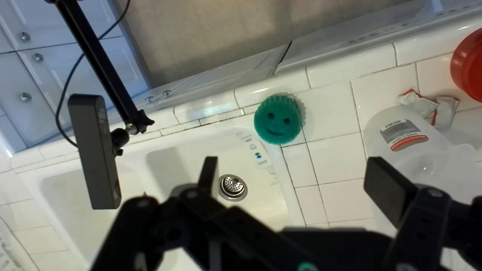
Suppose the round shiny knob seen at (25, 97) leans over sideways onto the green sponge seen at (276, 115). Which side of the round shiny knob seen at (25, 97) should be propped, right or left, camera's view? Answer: Right
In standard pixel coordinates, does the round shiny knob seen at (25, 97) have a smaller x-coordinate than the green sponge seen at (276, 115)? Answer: Yes
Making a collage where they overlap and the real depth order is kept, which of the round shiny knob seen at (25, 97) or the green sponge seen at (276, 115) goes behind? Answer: The round shiny knob
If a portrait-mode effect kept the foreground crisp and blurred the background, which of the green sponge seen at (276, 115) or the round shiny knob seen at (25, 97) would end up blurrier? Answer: The round shiny knob
